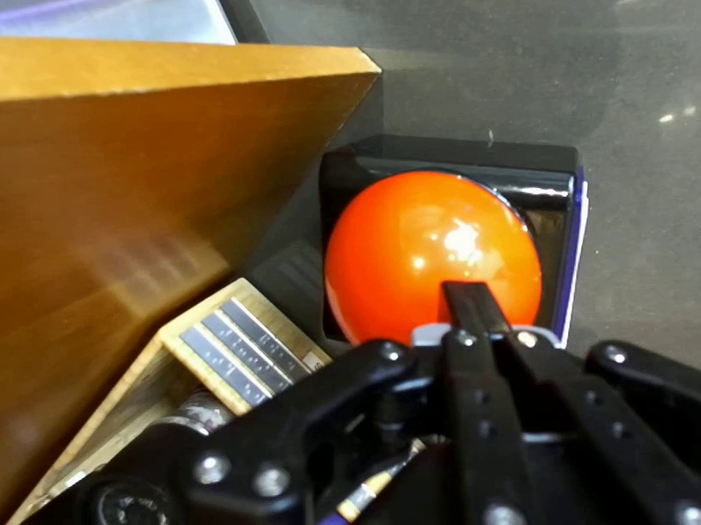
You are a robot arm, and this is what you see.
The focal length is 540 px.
Measured point to point, the red button located at (407, 249) and the black box located at (451, 151) are 0.082 m apart.
The camera's distance to the black box located at (451, 151) comes out to 0.248 m.
The spot at pixel (428, 264) has a depth from the camera of 0.184 m.
In the real scene, the spot at pixel (386, 110) and the wooden cabinet panel located at (123, 167) are separated by 0.175 m, point to point.
distance from the spot at pixel (428, 264) to the spot at pixel (119, 31) is roughly 0.167 m
Between the wooden cabinet panel located at (123, 167) and the red button located at (407, 249), the greater distance from the camera belongs to the red button.
For the spot at pixel (270, 271) versus the spot at pixel (386, 110), the deeper object is the spot at pixel (270, 271).
